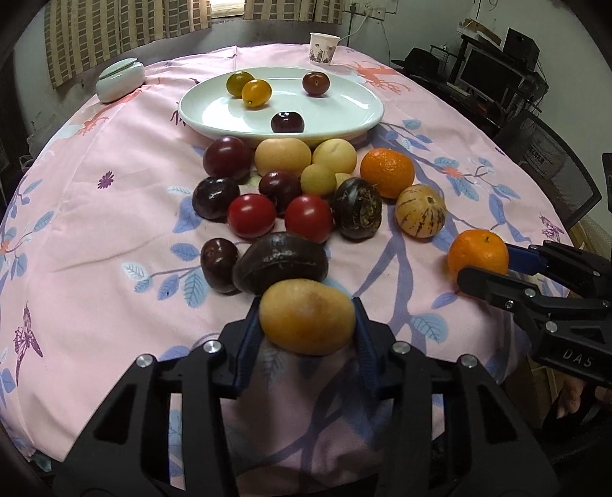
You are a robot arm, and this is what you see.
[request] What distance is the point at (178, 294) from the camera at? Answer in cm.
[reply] 13.0 cm.
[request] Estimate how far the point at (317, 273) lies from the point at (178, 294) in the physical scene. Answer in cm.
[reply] 8.9 cm.
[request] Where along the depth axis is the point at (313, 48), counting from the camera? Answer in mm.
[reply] 416 mm.
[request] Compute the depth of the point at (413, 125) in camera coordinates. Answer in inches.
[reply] 11.1 in.
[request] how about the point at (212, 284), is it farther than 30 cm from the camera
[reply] No.
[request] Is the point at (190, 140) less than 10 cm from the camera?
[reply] No.
